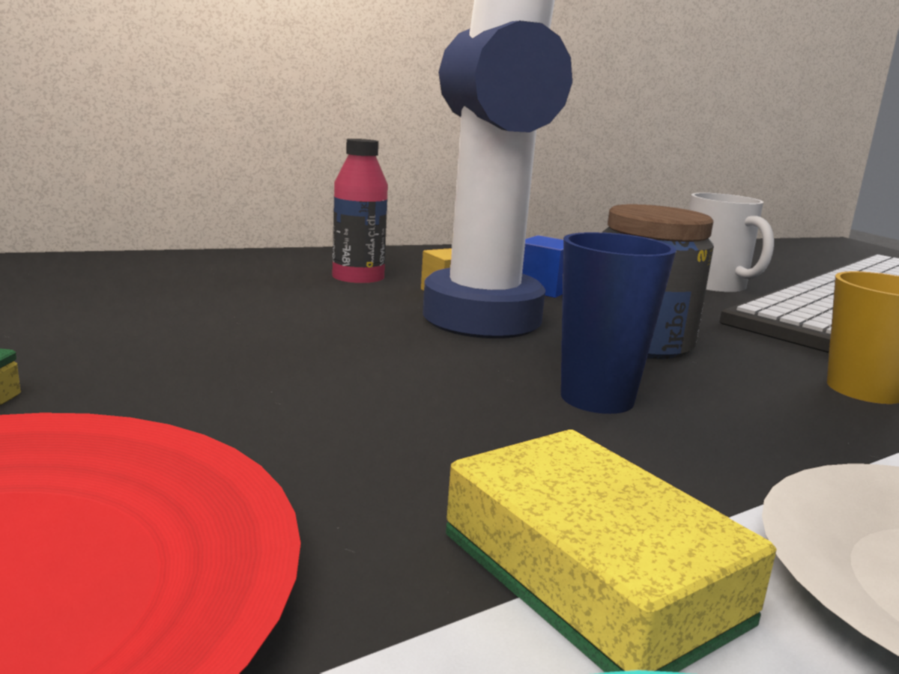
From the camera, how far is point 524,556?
28.7 cm

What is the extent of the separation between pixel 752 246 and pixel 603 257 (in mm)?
425

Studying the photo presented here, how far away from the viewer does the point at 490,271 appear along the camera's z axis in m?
0.595

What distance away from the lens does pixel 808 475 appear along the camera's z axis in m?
0.373

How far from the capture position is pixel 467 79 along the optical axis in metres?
0.545

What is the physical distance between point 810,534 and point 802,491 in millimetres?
33

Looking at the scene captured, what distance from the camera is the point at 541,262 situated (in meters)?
0.721

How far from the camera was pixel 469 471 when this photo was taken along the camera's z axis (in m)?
0.314

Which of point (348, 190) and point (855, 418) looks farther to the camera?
point (348, 190)

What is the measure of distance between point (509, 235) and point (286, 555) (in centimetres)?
36.3

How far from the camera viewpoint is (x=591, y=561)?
0.854 feet

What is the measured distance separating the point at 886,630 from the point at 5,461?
36.8cm

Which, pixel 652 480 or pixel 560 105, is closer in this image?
pixel 652 480

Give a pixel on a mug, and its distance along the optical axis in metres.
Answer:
(734, 239), 0.776 metres

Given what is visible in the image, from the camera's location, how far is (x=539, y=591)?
28.3cm

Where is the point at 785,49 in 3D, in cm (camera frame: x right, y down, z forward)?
(45.3, -38.8, 102.8)

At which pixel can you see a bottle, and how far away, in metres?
(359,215), 0.706 metres

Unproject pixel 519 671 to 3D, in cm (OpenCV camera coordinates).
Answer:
(2.4, 11.3, 25.8)

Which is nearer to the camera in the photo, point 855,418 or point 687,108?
point 855,418
